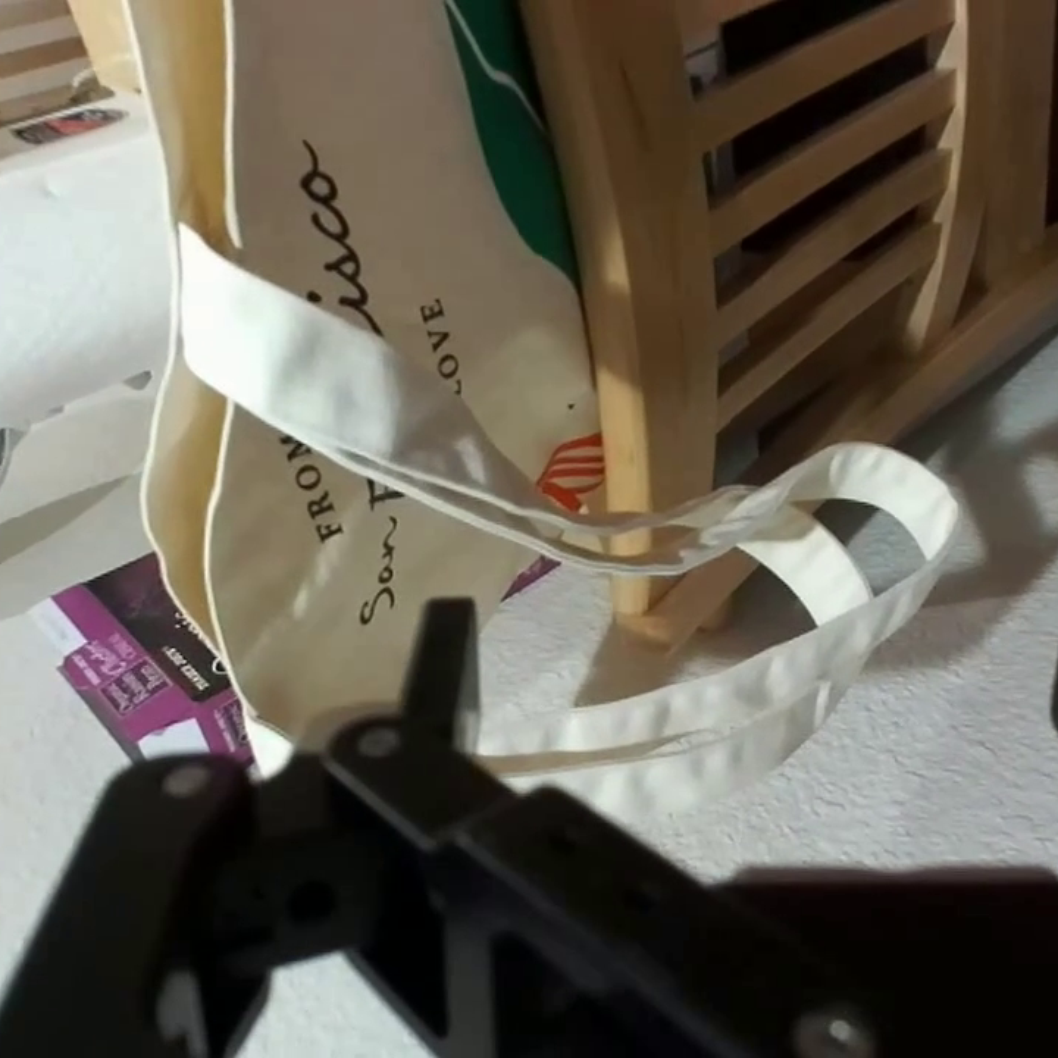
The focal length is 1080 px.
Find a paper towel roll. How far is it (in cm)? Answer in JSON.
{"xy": [27, 259], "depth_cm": 61.6}
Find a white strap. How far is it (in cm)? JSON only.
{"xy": [294, 365], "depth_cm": 26.4}
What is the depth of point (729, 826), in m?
0.571
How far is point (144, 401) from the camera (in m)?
1.172
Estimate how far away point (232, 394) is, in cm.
27.1
